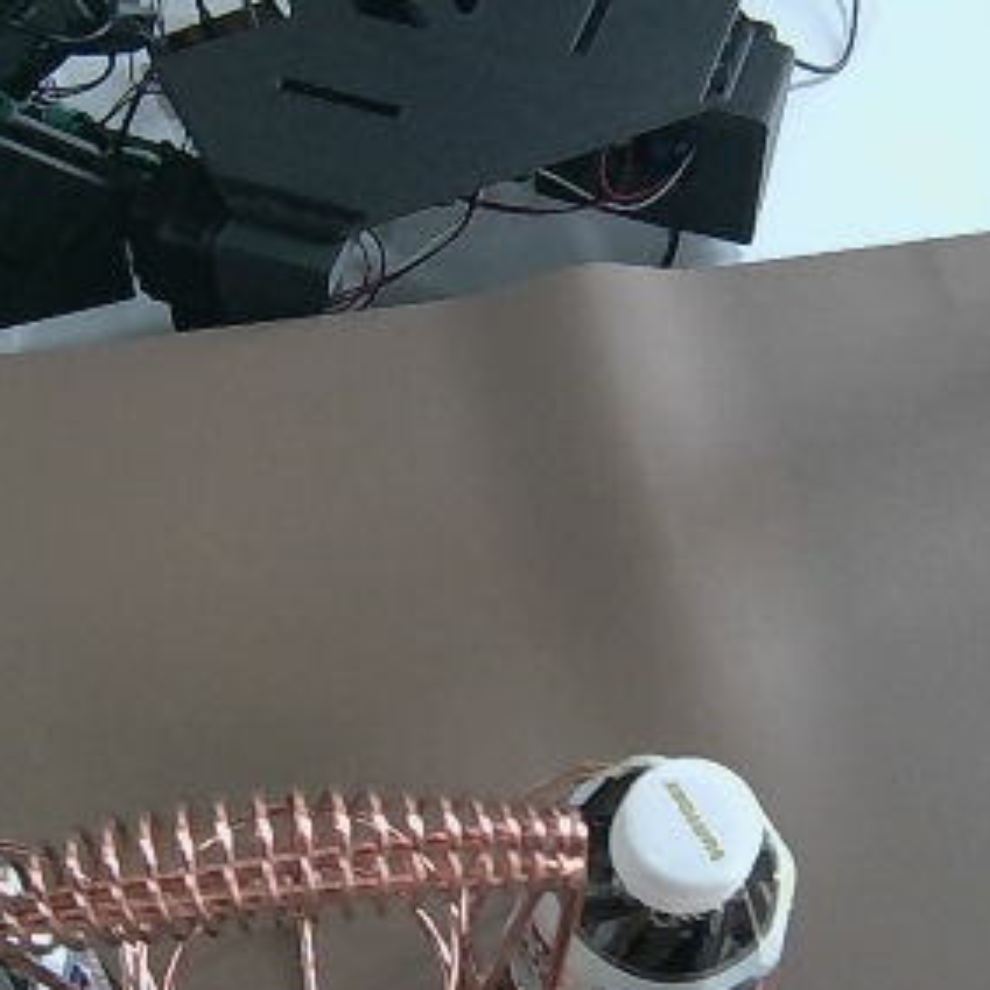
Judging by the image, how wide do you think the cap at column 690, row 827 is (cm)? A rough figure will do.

3 cm

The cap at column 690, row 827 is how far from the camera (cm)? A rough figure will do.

34 cm

